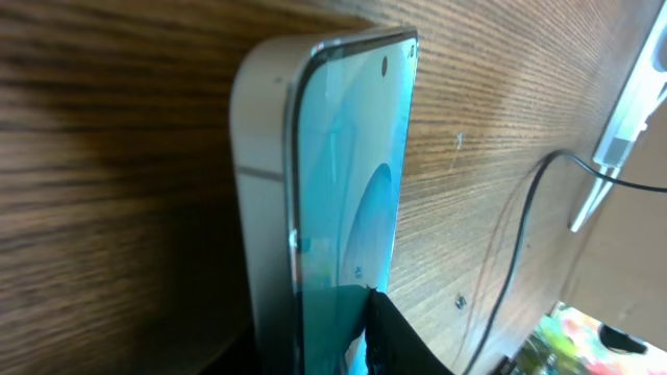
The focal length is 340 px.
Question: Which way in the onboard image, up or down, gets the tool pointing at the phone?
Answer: up

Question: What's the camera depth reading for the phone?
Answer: 50mm

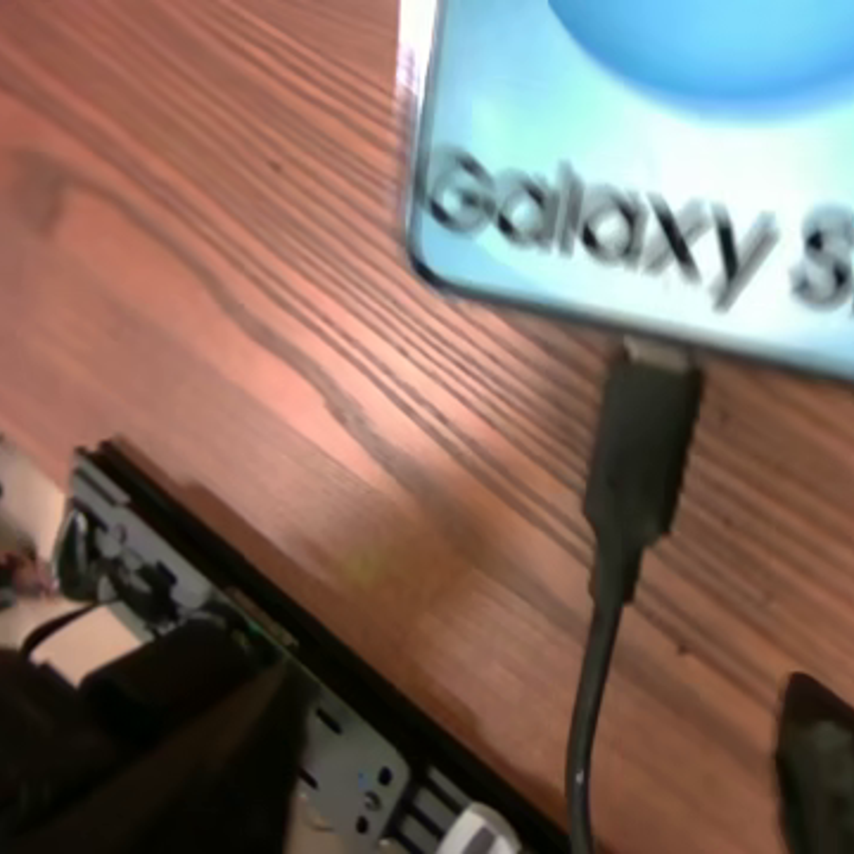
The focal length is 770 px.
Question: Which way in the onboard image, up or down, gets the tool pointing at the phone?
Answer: up

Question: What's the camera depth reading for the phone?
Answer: 82mm

